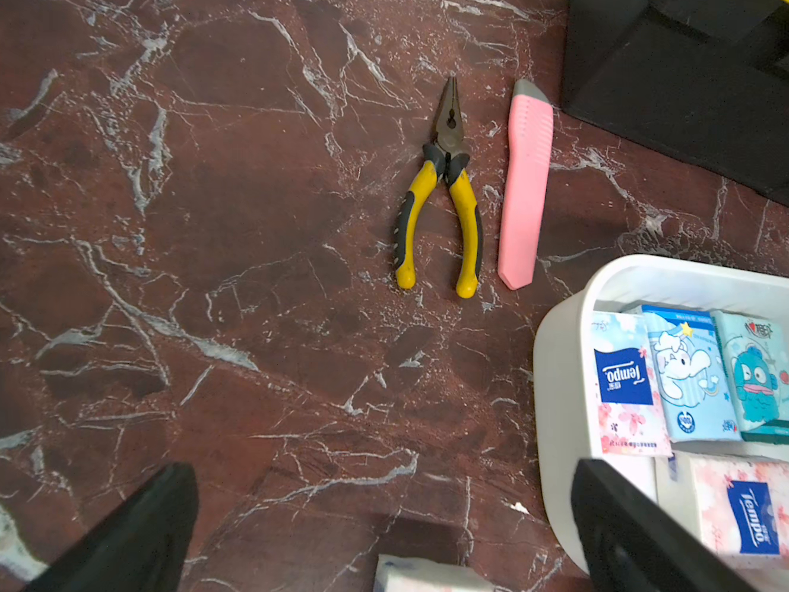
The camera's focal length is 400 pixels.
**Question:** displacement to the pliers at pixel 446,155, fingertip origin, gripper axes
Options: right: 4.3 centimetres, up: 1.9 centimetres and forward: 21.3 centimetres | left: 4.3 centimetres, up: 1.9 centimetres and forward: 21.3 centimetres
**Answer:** right: 4.3 centimetres, up: 1.9 centimetres and forward: 21.3 centimetres

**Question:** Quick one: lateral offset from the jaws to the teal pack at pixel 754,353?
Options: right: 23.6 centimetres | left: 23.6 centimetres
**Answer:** right: 23.6 centimetres

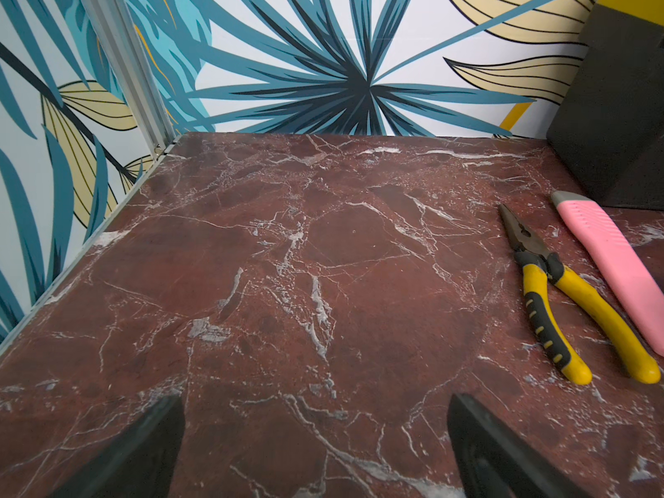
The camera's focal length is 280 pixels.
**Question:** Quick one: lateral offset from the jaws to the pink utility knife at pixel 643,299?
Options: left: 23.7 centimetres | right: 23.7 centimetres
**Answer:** right: 23.7 centimetres

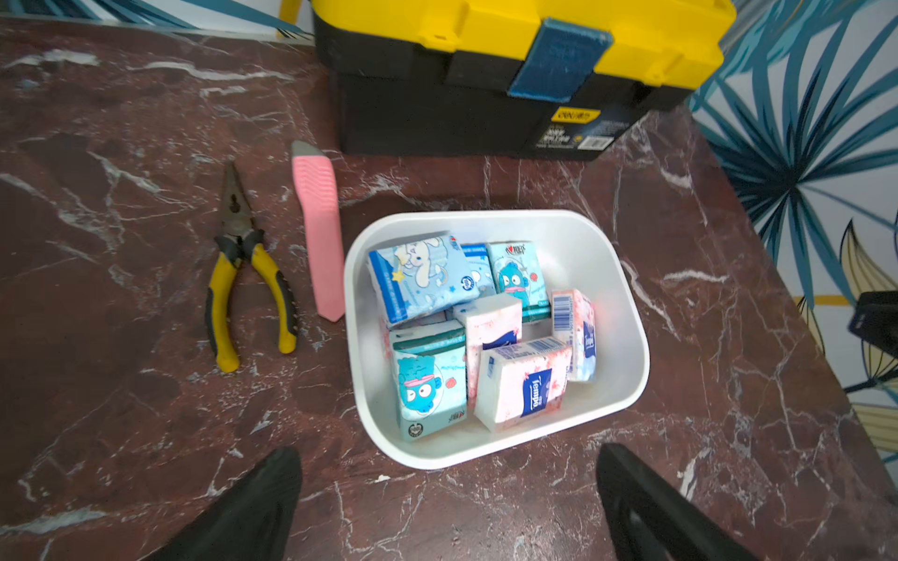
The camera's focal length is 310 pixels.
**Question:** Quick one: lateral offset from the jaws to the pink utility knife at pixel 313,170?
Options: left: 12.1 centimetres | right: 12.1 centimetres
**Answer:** left: 12.1 centimetres

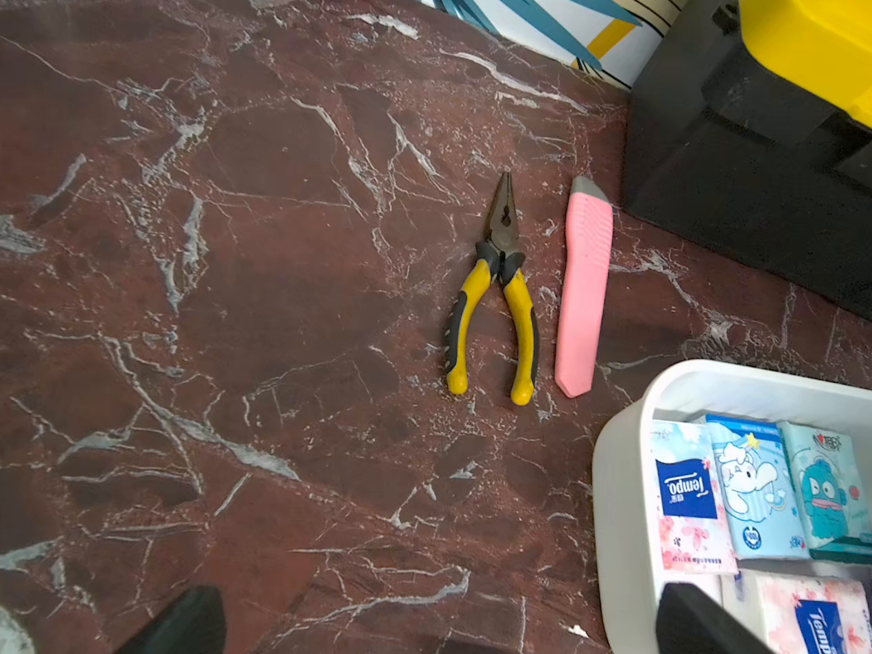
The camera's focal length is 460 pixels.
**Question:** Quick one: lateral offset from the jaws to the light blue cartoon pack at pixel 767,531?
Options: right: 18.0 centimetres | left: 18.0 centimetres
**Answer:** right: 18.0 centimetres

